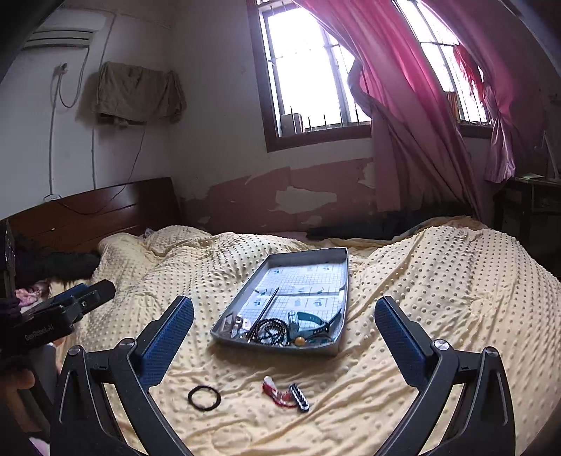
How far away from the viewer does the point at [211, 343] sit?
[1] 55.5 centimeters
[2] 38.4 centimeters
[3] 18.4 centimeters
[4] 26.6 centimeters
[2]
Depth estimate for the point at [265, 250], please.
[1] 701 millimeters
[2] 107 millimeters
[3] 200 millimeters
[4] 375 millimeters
[1]
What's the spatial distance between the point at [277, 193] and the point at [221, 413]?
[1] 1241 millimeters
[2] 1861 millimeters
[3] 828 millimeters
[1]
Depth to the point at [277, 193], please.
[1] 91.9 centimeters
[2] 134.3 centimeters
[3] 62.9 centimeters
[2]
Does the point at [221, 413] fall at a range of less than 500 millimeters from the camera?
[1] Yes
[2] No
[1]
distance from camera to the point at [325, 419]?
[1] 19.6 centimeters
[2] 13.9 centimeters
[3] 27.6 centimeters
[1]
